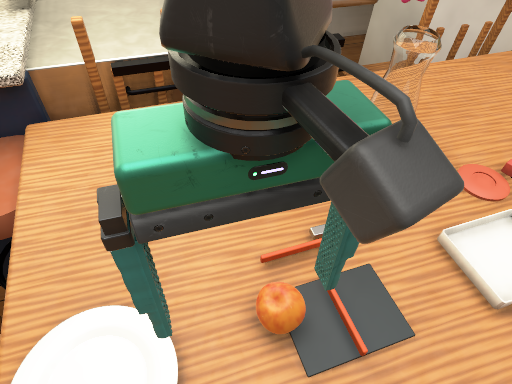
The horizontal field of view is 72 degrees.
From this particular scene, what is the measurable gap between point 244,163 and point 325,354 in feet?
1.854

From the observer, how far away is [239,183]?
0.532 feet

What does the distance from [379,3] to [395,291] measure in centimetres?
230.1

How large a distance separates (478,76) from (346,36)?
7.169ft

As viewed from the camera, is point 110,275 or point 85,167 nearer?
point 110,275

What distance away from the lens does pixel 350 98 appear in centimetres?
18.1

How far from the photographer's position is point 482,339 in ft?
2.145

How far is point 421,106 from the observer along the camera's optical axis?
45.91 inches

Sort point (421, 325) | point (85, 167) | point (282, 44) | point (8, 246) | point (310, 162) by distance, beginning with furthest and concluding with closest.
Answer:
point (8, 246), point (85, 167), point (421, 325), point (310, 162), point (282, 44)

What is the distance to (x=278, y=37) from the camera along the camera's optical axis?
4.20 inches

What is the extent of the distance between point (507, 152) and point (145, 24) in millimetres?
1215

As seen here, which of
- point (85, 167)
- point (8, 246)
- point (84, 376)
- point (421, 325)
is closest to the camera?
point (84, 376)

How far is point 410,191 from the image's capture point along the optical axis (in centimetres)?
8.3

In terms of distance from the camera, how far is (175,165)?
0.145 metres

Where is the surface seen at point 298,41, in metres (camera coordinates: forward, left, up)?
(0.110, -0.013, 0.047)

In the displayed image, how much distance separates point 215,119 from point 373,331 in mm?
630

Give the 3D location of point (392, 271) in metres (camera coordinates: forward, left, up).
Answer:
(0.742, -0.286, -0.167)

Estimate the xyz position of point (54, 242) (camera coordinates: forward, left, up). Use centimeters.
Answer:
(75.3, 42.9, -10.7)

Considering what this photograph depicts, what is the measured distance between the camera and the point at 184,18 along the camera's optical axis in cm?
11.2

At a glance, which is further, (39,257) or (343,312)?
(39,257)

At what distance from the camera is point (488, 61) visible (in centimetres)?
140.4

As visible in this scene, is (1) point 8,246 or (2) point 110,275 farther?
(1) point 8,246

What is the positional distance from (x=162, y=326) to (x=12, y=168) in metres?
0.955
